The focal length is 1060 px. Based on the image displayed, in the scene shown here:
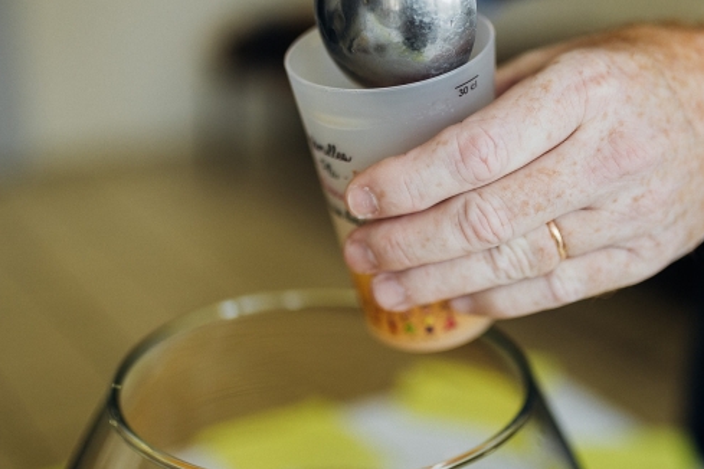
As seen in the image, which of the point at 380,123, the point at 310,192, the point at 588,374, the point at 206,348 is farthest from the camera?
the point at 310,192

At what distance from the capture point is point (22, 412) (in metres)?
2.65

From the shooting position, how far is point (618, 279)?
0.54m

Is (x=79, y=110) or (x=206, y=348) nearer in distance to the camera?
(x=206, y=348)

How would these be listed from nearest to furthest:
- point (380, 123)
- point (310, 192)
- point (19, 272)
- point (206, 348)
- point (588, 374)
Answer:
point (380, 123) → point (206, 348) → point (588, 374) → point (19, 272) → point (310, 192)

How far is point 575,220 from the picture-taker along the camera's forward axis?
507mm

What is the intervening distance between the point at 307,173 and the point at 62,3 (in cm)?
114

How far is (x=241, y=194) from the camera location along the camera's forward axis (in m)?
4.07

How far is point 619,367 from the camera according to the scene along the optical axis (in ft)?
9.11

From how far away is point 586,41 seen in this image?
0.53 m

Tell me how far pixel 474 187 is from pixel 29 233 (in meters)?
3.45

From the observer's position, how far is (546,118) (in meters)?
0.46

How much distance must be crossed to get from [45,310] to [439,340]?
9.22 feet

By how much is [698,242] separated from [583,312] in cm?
258

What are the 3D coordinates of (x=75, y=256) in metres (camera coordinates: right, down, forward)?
(-0.90, 0.07, 3.55)

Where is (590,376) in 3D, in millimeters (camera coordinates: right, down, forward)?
(617, 367, 2720)

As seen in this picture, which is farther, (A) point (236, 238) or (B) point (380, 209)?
(A) point (236, 238)

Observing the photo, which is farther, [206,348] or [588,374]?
[588,374]

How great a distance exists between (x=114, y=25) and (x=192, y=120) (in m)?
0.51

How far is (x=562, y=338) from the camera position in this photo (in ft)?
9.59

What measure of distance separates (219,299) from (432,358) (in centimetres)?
258

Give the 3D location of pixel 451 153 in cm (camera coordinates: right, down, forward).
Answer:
(4, -3, 45)

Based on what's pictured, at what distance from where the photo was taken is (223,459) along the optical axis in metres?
0.68
